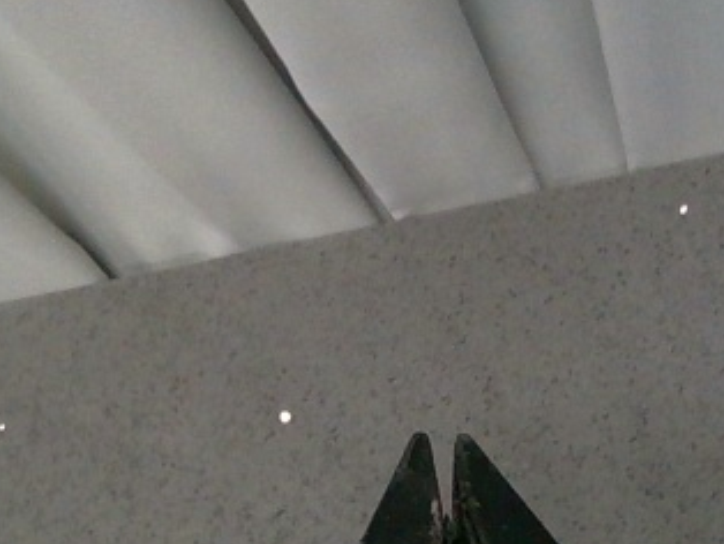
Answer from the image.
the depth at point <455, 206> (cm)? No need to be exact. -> 48 cm
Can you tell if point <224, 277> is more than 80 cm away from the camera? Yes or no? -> No
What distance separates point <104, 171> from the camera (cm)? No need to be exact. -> 50 cm
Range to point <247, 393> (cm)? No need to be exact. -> 48 cm
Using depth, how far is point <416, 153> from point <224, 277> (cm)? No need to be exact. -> 15 cm
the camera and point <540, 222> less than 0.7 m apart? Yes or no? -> Yes
